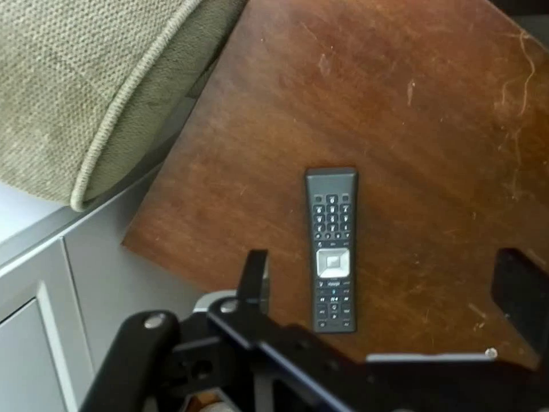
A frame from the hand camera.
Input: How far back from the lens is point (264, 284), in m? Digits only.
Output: 0.135
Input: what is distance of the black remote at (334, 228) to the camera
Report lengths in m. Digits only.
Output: 0.428
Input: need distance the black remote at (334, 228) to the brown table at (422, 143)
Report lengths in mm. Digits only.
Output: 121
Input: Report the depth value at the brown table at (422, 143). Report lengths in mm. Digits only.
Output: 401
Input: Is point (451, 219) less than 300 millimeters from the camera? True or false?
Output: False.
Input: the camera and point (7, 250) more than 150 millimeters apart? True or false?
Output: True.
